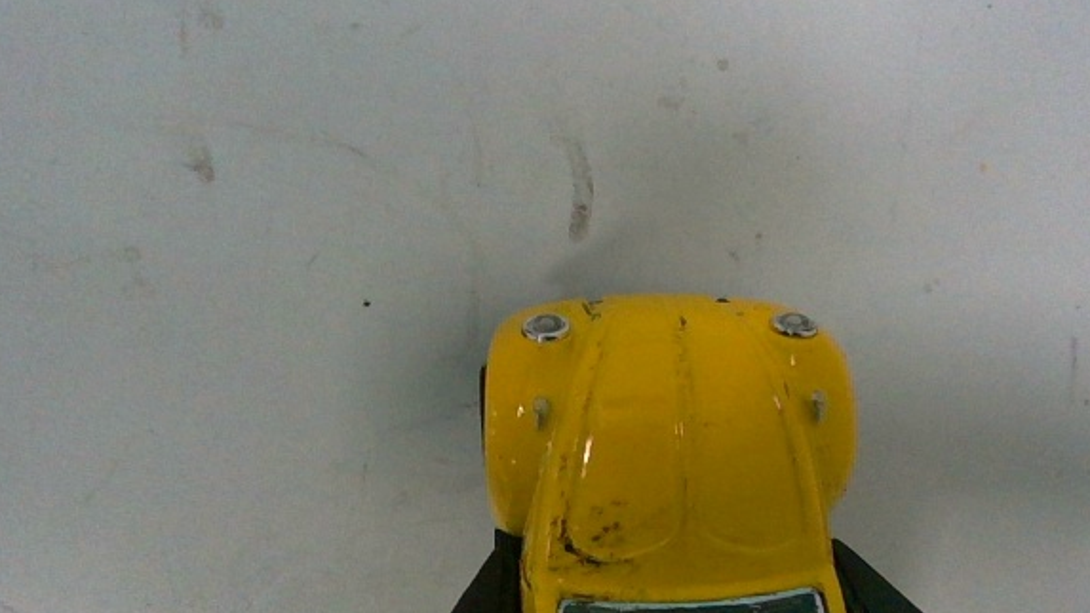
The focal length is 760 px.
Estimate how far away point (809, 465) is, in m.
0.084
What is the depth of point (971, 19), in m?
0.118
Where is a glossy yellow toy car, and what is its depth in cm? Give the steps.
Pixel: (672, 433)
Endpoints: (521, 570), (831, 567)
Span in pixels = √((831 - 521)² + (570 - 567)²) = 310 px
Physical span ≈ 3.4 cm
Distance from the camera = focal length · physical span / span in pixels = 760 · 3.4 / 310 = 8.3 cm
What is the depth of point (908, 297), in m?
0.118
